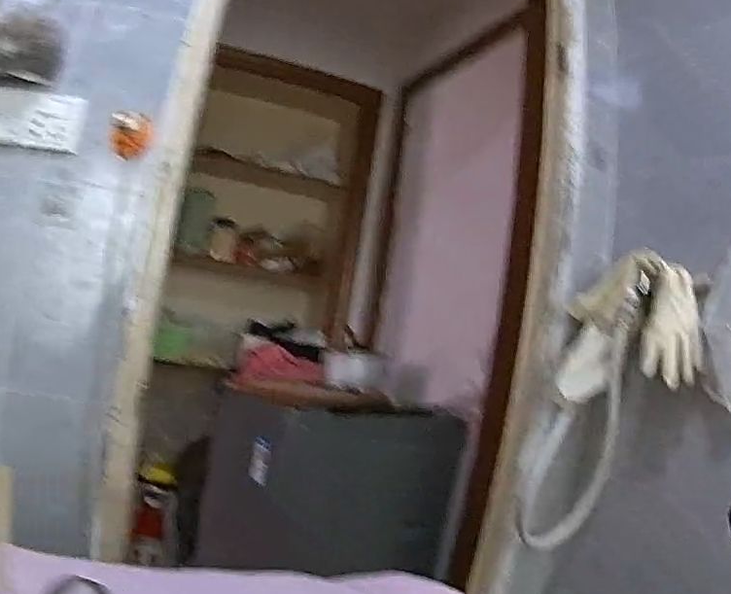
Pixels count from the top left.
Where along the depth axis is the point at (130, 117), counting from the camera in meters?
0.78
What's the depth to the point at (127, 187) in meters?
0.79
What's the distance to the point at (411, 352) from the camera position in meters?
1.87
distance from camera to the point at (375, 303) in meters?
2.16
what is distance of the point at (488, 82) to the camera
Measure in meters.
1.74
Could you estimate how far the point at (520, 581) is from the camera in meters?
1.04
Estimate the real-world distance between the point at (130, 117) and the point at (375, 303). Measure in meters.
1.45
Find the distance between the point at (375, 73) and the camera. Measure in meters.
2.36
